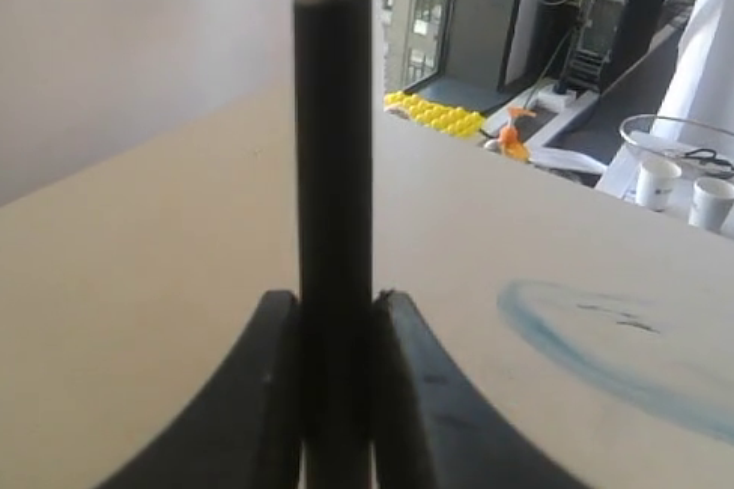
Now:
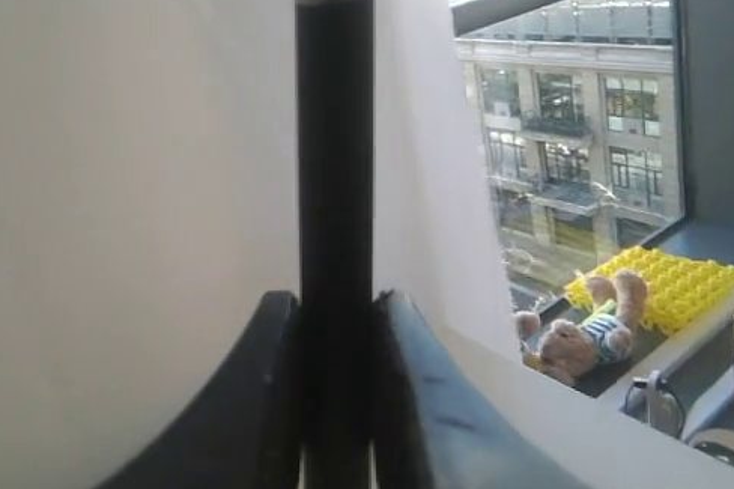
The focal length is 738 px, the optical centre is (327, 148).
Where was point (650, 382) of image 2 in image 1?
hidden
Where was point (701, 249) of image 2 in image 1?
[450, 98]
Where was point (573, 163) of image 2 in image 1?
hidden
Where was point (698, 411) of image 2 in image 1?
hidden
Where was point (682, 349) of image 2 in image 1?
hidden
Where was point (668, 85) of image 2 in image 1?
out of view
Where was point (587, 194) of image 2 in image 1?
hidden
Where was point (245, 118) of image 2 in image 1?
out of view
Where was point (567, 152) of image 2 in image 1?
hidden
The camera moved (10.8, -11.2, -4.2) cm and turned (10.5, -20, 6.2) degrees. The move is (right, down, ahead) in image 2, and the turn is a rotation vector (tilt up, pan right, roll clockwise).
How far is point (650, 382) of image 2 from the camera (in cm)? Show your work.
In image 1: hidden, so can't triangulate
Depth ≈ 150.6 cm
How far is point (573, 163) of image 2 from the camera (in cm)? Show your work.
In image 1: hidden, so can't triangulate
Depth ≈ 254.1 cm
